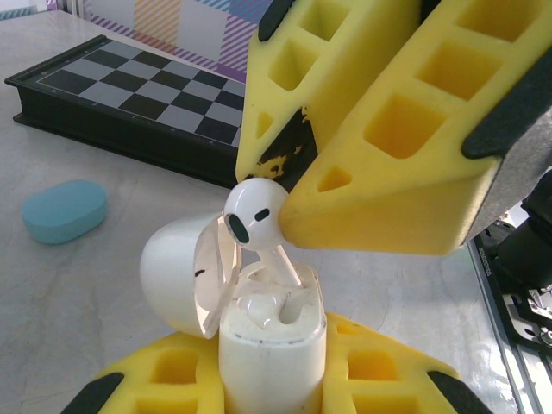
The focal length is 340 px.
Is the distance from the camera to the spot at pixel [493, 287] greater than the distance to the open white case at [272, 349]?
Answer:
Yes.
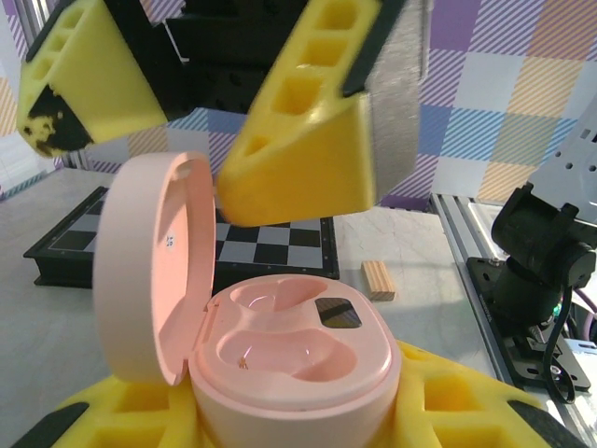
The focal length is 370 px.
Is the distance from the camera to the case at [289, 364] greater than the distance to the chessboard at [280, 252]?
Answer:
No.
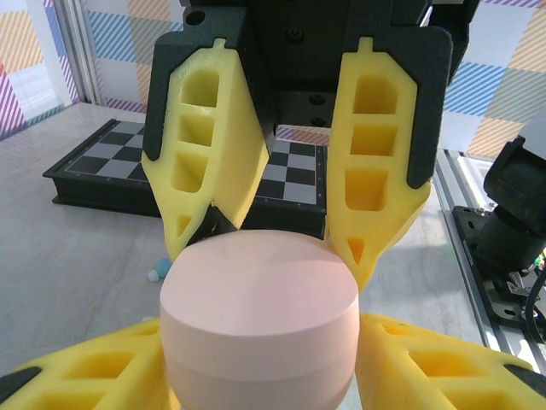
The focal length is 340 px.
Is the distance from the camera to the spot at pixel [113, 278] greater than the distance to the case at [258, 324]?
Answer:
Yes.
